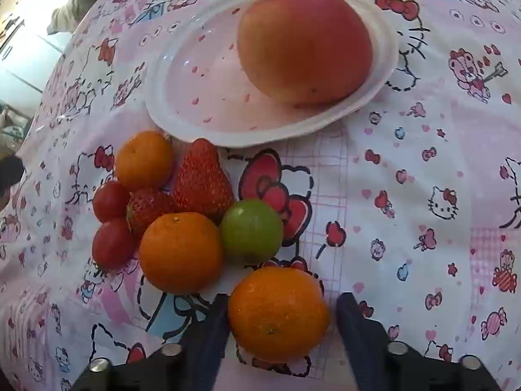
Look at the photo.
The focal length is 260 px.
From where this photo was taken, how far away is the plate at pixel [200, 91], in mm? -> ~180 millimetres
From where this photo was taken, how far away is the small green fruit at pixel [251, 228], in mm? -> ~117 millimetres
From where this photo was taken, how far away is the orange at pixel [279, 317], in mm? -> ~96 millimetres
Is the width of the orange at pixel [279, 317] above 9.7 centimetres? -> nope
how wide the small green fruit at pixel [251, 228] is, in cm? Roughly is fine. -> ~3 centimetres
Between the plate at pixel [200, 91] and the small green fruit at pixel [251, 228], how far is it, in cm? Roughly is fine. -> ~14 centimetres
